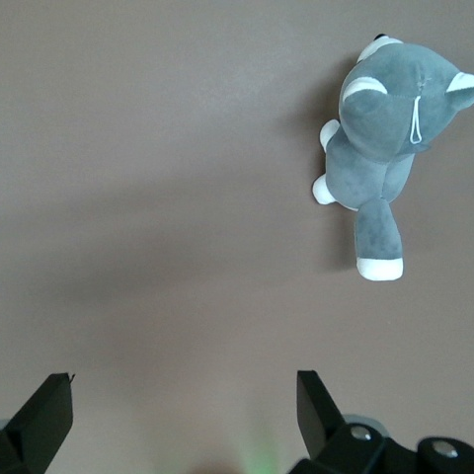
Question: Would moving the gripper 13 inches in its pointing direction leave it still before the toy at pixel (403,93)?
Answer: No.

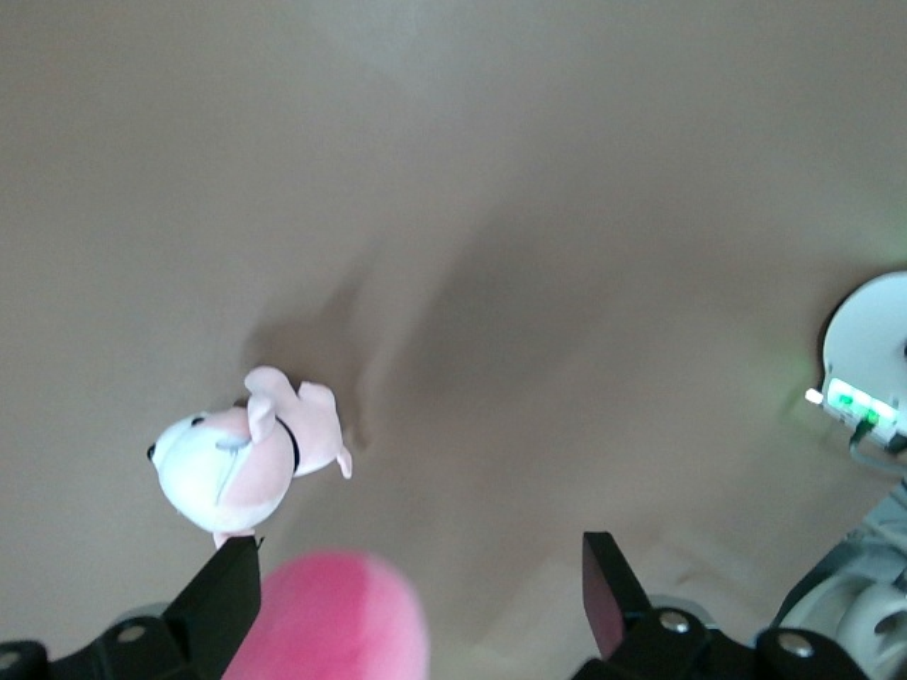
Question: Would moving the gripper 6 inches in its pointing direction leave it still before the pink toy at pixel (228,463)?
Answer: Yes.

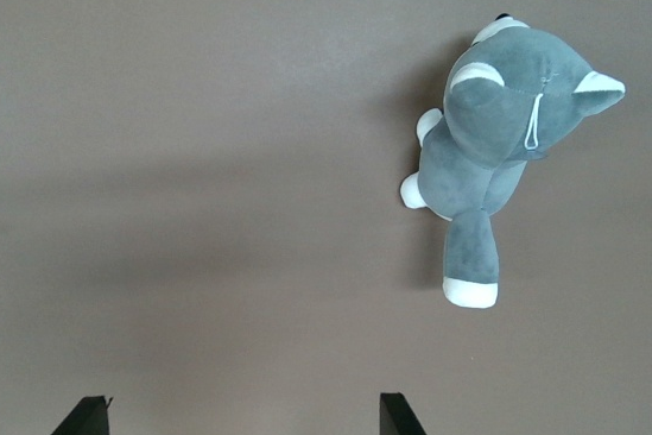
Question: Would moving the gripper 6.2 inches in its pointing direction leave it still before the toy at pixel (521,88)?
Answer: Yes.

